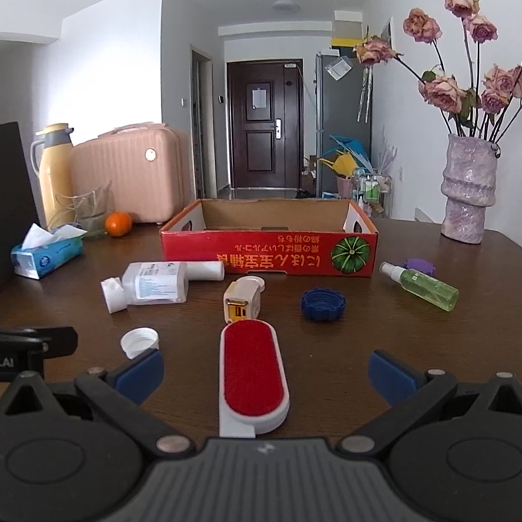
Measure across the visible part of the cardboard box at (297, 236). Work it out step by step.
Actual span ≈ 32.6 cm
Endpoints: (160, 233), (377, 238)
Span in the image = √((377 − 160)² + (238 − 233)²) = 217 px
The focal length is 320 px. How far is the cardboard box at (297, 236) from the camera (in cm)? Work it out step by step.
Depth = focal length × actual span / span in the image = 320 × 32.6 / 217 = 48.1 cm
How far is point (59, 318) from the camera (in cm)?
37.1
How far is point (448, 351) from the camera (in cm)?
30.4
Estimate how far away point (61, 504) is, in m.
0.03
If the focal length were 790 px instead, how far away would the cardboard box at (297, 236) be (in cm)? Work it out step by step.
Depth = focal length × actual span / span in the image = 790 × 32.6 / 217 = 118.7 cm
